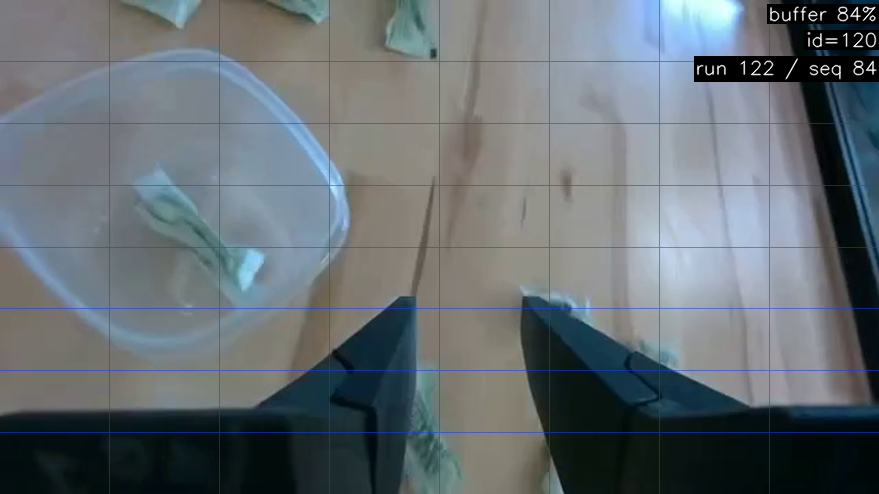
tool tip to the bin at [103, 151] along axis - 74 millimeters.
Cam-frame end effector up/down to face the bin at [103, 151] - Up.
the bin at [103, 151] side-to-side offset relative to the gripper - Left by 137 millimeters.
